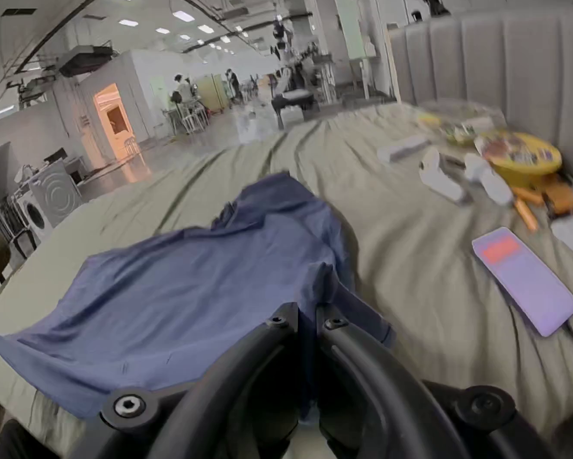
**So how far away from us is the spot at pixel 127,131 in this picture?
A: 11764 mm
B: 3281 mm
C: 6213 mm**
C

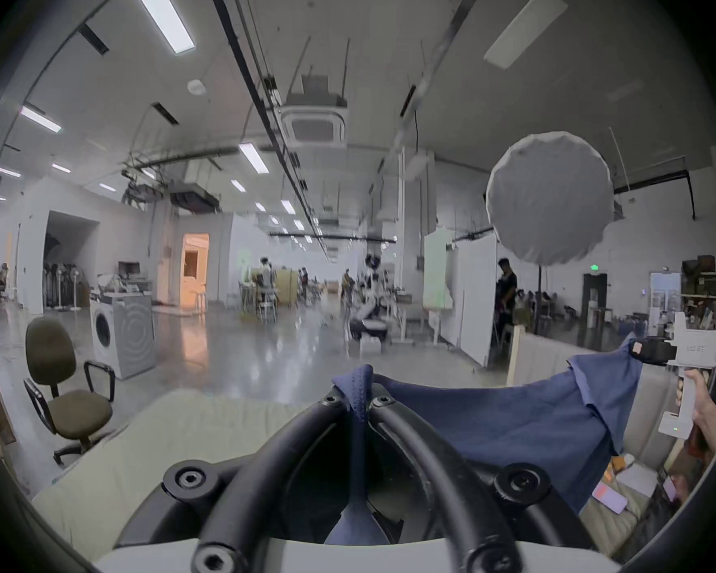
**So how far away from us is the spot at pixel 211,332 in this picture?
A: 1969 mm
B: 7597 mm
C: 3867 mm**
C

